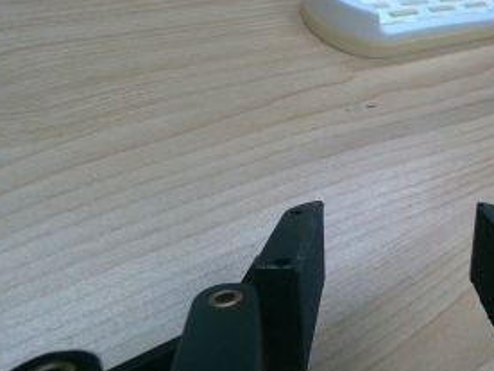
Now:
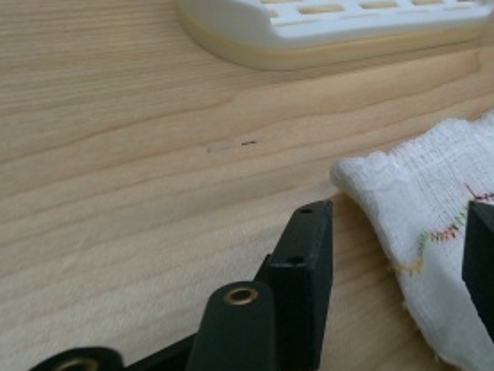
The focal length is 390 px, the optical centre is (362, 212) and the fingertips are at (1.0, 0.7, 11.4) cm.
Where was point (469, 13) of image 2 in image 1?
out of view
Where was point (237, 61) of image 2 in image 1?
[350, 52]
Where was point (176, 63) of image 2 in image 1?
[311, 53]
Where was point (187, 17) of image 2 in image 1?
[315, 20]
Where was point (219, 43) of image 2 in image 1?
[338, 39]
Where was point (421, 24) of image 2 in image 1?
[475, 22]
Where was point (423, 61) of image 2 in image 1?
[474, 51]
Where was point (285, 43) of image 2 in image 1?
[387, 38]
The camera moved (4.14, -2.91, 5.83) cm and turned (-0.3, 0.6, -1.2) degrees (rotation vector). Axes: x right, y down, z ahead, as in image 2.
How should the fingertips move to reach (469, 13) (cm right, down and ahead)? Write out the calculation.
Same point in image 1: out of view, so can't triangulate
Estimated depth ≈ 19.5 cm
Right of the camera = (x − centre x) × depth / focal length = (469 − 362) × 19.5 / 390 = 5.3 cm
Down from the camera = (y − centre y) × depth / focal length = (13 − 212) × 19.5 / 390 = -9.9 cm
From the fingertips = (right, down, depth) − fingertips = (5.3, -9.9, 19.5) − (1.0, 0.7, 11.4) = (4.3, -10.6, 8.1) cm
Would closing now pinch that exact spot? no
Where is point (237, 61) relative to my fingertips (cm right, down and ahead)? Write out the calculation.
Same point in image 1: (350, 52)
Lens distortion: small
Without the rotation = (350, 52) rotated by (0.3, -0.6, 1.2) degrees = (349, 49)
Shift in x = 349 − 237 = 112 px
Pixels from centre = 349 − 362 = -13 px
Depth = (focal length × move right − pixels from centre × move ahead) / shift = (390 × 4.14 − (-13) × 5.83) / 112 = (1614.6 − (-75.79)) / 112 = 1690.39 / 112 = 15.1 cm
Right of the camera = (x − centre x) × depth / focal length = (237 − 362) × 15.1 / 390 = -4.8 cm
Down from the camera = (y − centre y) × depth / focal length = (61 − 212) × 15.1 / 390 = -5.8 cm
From the fingertips = (right, down, depth) − fingertips = (-4.8, -5.8, 15.1) − (1.0, 0.7, 11.4) = (-5.8, -6.5, 3.7) cm
Would closing now pinch that exact spot? no
